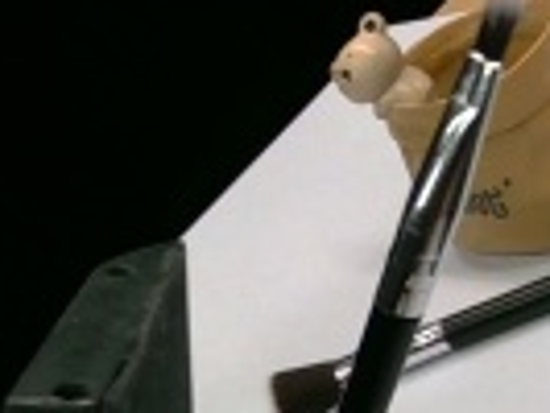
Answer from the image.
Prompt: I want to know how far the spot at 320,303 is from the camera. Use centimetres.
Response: It's 41 centimetres away.

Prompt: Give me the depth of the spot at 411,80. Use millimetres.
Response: About 332 millimetres from the camera.

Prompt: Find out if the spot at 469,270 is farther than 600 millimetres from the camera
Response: nope

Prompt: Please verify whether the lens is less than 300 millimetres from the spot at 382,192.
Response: nope

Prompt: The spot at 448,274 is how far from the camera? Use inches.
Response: Roughly 14 inches.

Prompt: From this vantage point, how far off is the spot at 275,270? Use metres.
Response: Approximately 0.46 metres.

